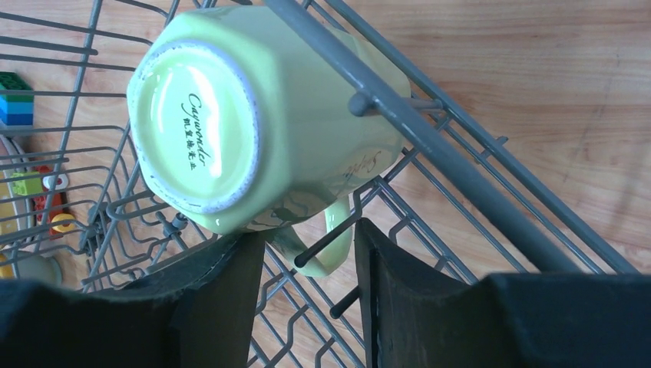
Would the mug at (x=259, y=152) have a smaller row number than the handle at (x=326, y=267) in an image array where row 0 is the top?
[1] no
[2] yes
[2]
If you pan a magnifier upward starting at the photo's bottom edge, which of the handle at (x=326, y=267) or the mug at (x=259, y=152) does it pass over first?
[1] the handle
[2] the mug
[1]
